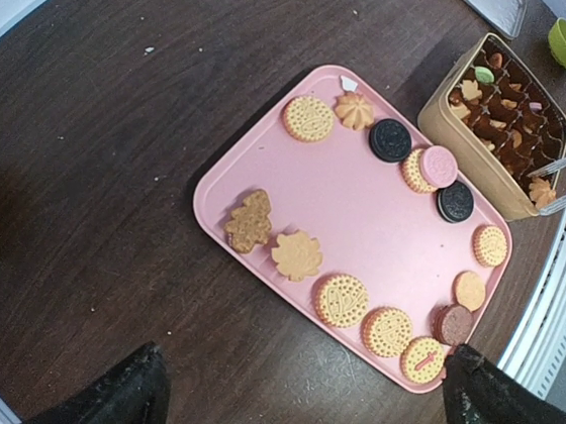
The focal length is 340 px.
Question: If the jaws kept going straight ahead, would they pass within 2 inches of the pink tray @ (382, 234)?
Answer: no

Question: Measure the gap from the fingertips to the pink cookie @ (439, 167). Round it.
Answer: 11 inches

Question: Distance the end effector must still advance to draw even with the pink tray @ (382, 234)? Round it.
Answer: 8 inches

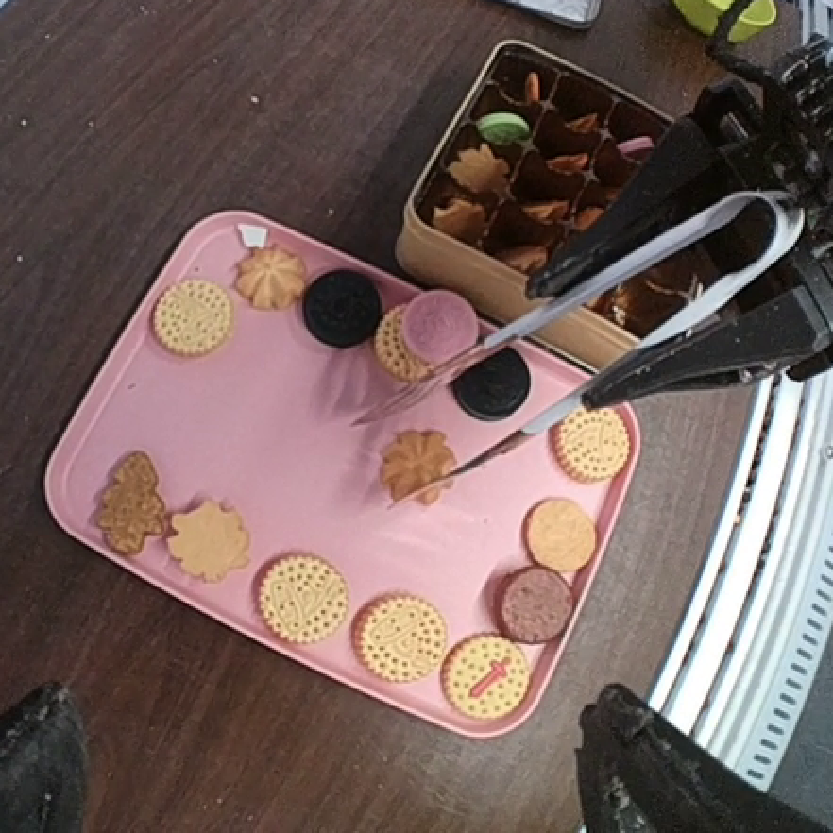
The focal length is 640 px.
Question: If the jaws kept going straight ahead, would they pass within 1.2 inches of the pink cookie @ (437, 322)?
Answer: no

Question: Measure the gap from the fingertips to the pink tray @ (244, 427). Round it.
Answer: 11 inches

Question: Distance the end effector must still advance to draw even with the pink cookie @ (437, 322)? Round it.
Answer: 11 inches

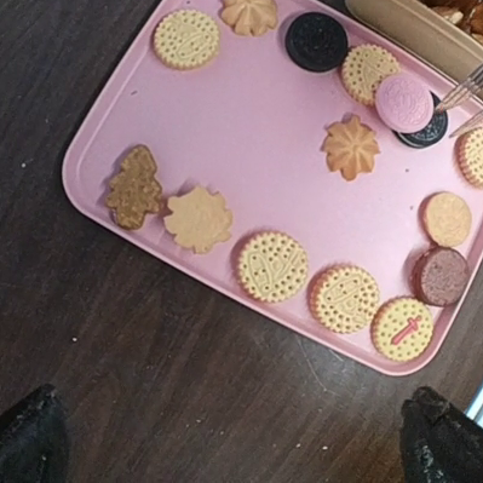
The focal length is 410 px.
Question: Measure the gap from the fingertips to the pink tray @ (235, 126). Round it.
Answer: 9 inches

